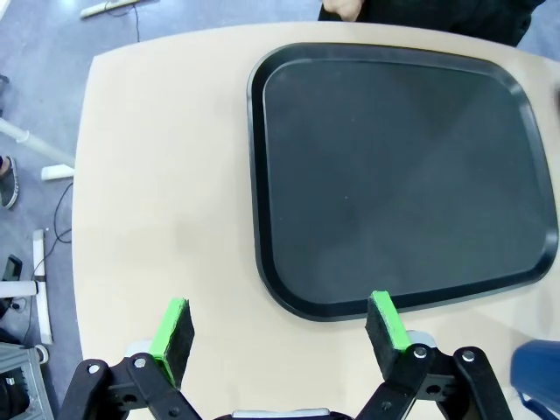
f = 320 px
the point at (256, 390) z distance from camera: 25.5 cm.
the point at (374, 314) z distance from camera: 12.6 cm.
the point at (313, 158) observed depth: 28.3 cm.
